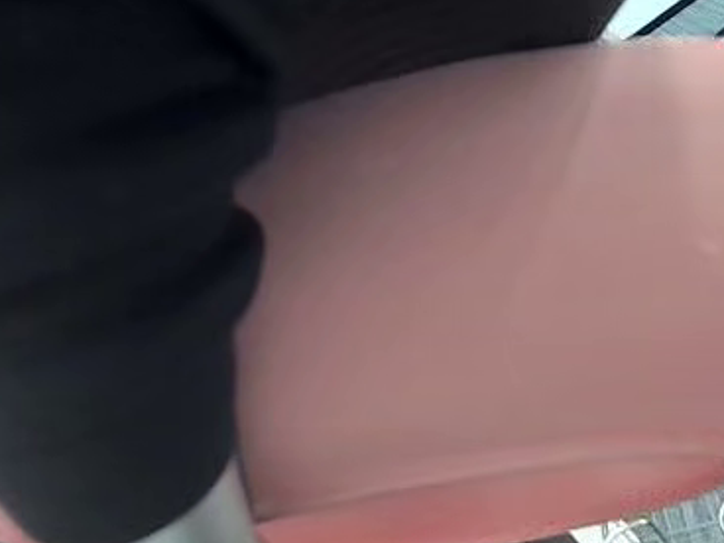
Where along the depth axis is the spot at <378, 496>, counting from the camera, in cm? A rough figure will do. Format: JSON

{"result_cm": 8}

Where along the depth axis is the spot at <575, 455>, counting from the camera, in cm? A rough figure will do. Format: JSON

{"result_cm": 9}

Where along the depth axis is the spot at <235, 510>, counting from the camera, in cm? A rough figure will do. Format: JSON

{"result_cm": 8}

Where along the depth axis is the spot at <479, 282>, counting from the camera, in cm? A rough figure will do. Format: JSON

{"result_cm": 8}

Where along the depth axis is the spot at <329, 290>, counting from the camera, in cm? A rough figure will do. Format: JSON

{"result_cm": 7}

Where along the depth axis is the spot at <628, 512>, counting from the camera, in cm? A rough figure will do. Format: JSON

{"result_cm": 17}

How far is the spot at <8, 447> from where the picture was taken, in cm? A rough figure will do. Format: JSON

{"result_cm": 5}

